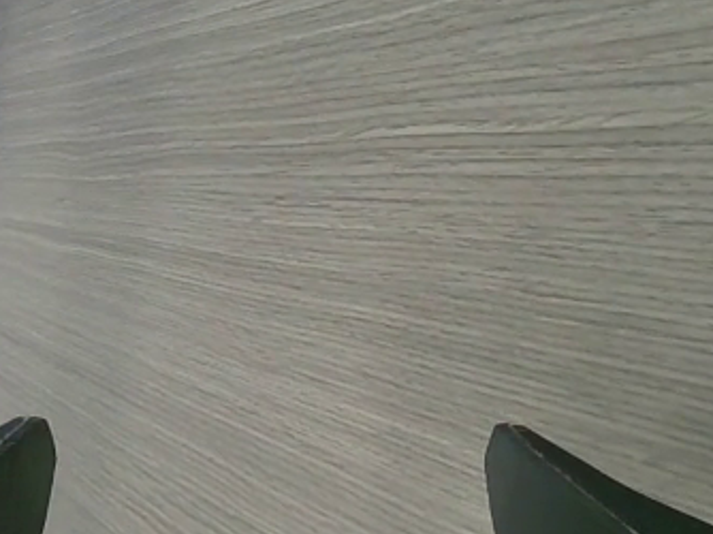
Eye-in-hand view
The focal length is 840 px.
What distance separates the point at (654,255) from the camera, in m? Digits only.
0.186
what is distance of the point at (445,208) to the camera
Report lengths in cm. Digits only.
23.3
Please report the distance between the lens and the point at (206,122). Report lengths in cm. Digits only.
33.6
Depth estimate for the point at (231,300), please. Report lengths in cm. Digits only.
30.6
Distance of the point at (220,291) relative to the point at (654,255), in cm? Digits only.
17.2
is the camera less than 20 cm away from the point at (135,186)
No.
